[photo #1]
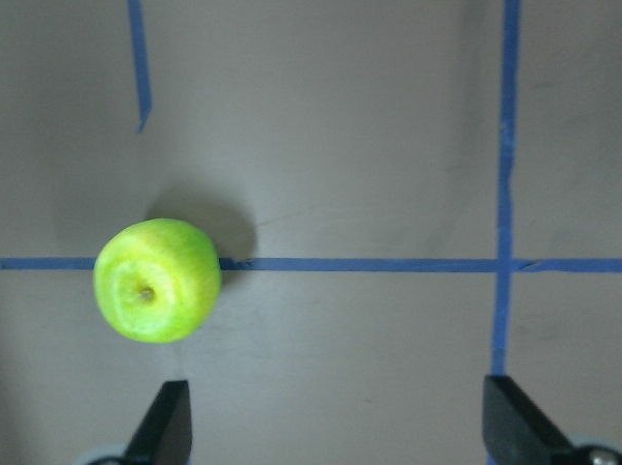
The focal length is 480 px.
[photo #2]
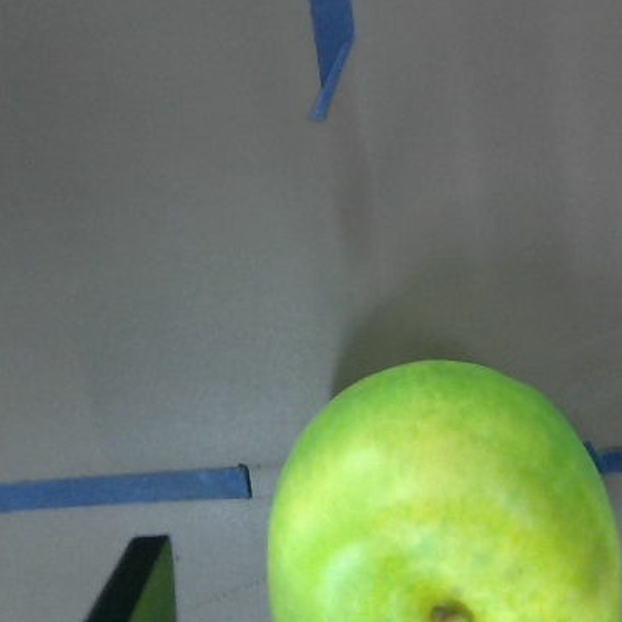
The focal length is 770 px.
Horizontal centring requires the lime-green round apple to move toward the left.
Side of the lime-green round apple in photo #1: left.
